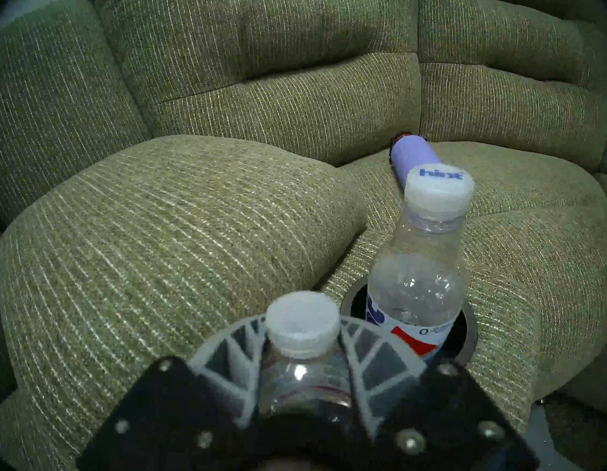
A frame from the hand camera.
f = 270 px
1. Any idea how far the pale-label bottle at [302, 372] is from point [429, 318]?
10.2 cm
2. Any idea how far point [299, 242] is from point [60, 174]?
41.3 cm
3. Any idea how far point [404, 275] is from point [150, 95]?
48.2 cm
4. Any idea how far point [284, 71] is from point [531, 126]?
63.1 cm
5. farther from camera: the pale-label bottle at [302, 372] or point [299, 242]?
point [299, 242]
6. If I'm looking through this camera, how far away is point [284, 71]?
50.9 cm
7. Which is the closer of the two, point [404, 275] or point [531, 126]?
point [404, 275]
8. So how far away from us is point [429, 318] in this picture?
15.6 cm
